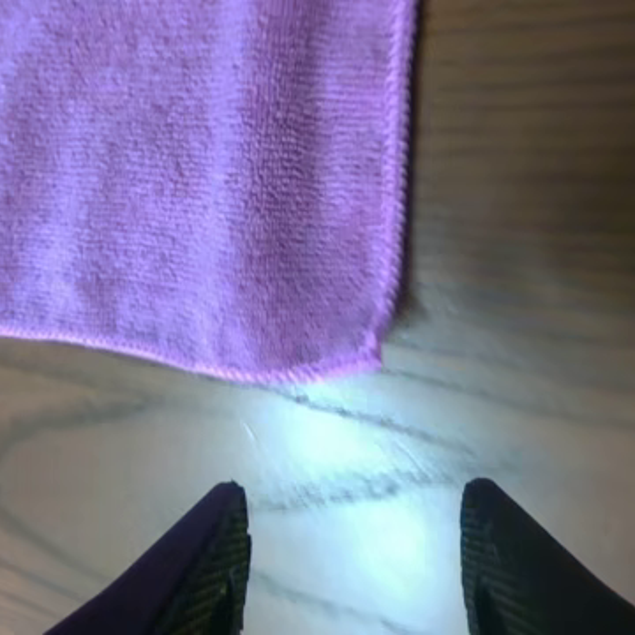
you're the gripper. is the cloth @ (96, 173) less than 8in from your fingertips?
Yes
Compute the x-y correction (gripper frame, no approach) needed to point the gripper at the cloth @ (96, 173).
Left 2.9in, up 1.6in
